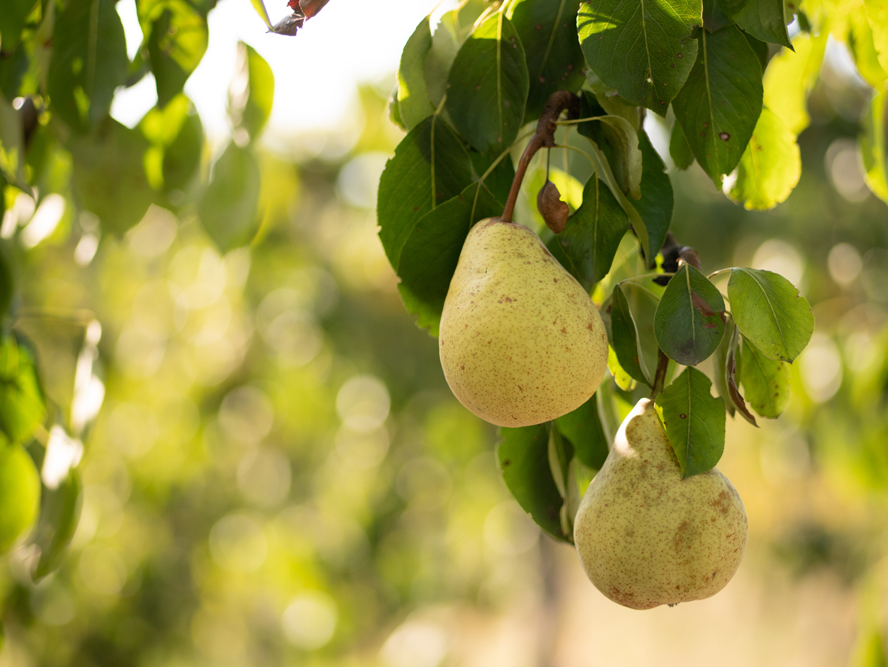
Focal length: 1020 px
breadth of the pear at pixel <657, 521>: 69 millimeters.
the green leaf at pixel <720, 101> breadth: 37 millimeters.
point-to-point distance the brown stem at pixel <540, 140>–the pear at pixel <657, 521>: 164 millimeters.
